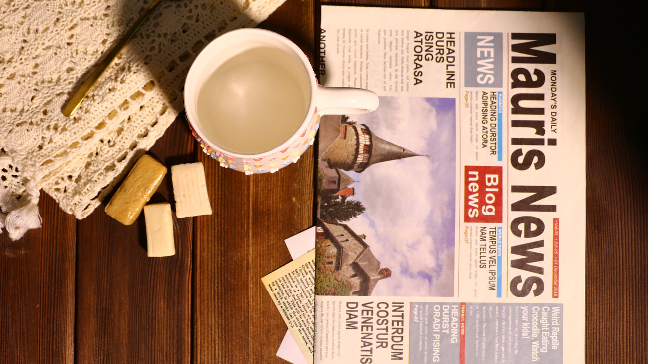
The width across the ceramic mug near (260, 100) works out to 4 inches.
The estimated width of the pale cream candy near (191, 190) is 1 inch.
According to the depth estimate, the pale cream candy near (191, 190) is 14 inches from the camera.
